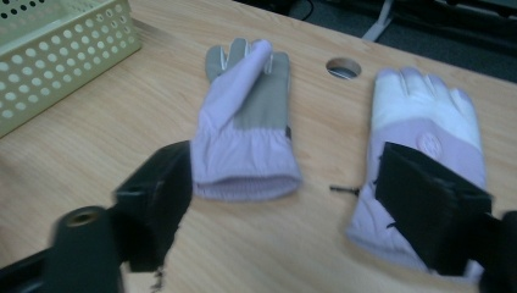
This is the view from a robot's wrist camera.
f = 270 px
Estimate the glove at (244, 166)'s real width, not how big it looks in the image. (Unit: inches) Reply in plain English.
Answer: Side to side, the width of the glove at (244, 166) is about 3.7 inches.
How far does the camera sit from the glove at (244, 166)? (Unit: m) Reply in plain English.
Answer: The depth of the glove at (244, 166) is 0.236 meters.
